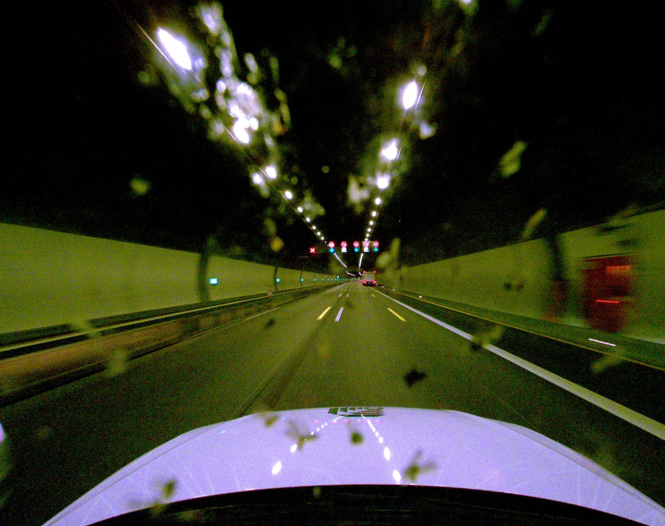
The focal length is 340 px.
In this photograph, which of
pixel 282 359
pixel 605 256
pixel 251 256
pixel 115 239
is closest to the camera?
pixel 282 359

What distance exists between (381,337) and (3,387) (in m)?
7.13

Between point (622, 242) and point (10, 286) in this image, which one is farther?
point (10, 286)

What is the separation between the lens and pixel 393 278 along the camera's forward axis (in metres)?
60.8

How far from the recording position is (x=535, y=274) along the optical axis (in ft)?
42.3

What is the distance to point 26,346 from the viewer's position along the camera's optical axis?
316 inches

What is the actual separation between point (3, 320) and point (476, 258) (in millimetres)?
19662

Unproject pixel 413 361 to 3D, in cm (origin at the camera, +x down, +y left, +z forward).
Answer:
(183, -153, 624)

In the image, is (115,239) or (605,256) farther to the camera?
(115,239)

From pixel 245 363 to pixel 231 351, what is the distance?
3.86 feet

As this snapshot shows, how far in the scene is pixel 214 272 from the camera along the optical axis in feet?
79.4

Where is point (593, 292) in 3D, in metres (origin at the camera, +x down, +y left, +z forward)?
(0.87, -7.74, 9.60)

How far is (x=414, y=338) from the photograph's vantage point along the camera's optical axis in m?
8.64

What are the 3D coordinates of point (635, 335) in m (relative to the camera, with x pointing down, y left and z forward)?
(1.73, -7.33, 7.74)

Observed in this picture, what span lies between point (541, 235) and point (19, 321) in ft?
55.5

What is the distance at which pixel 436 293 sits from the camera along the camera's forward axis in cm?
2783

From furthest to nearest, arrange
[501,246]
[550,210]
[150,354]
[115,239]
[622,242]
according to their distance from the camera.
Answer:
[501,246]
[115,239]
[550,210]
[622,242]
[150,354]

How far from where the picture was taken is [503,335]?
9.04 meters

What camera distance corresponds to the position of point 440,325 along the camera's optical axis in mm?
11211

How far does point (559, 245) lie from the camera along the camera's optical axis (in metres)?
11.1

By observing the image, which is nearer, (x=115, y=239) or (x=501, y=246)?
(x=115, y=239)

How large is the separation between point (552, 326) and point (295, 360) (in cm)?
844

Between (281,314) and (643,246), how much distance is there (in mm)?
12397
